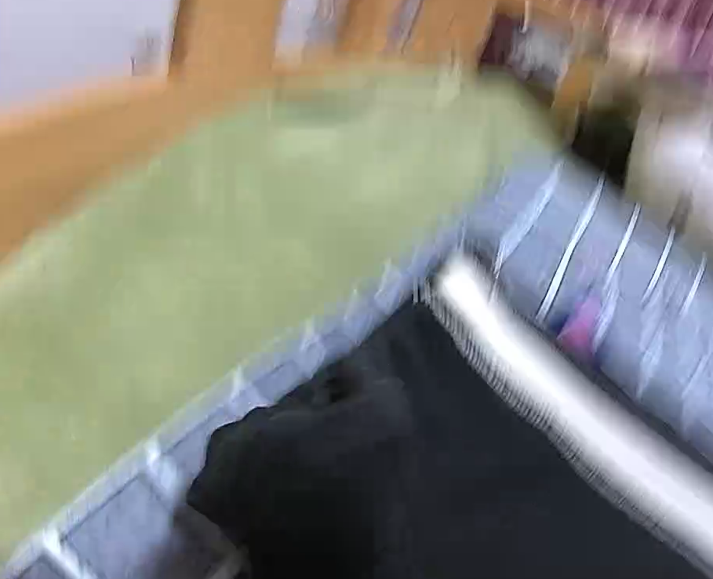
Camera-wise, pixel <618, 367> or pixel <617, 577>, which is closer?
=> pixel <617, 577>
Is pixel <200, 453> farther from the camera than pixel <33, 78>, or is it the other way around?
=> pixel <33, 78>
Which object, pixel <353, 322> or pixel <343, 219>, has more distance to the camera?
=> pixel <343, 219>
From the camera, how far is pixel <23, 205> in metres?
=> 0.21
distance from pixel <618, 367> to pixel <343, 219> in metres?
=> 0.19
